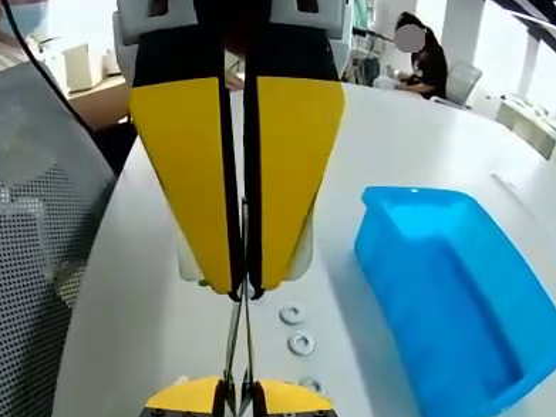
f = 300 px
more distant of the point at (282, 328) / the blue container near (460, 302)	The blue container near (460, 302).
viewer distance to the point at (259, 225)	60 mm.
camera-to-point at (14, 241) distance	151 mm.
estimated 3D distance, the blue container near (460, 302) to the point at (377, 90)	705 mm.
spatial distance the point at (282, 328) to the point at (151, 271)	97 mm.
